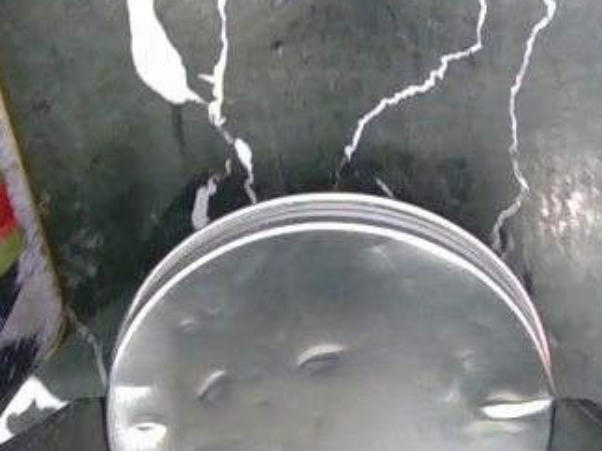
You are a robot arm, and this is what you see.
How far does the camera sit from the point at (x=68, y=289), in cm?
17.3
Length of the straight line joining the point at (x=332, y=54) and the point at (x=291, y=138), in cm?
1.8
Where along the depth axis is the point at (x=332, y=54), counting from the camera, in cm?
15.5
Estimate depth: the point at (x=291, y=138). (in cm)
16.1
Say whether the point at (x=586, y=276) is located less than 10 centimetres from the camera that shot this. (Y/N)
N
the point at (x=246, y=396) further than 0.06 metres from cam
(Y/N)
Y
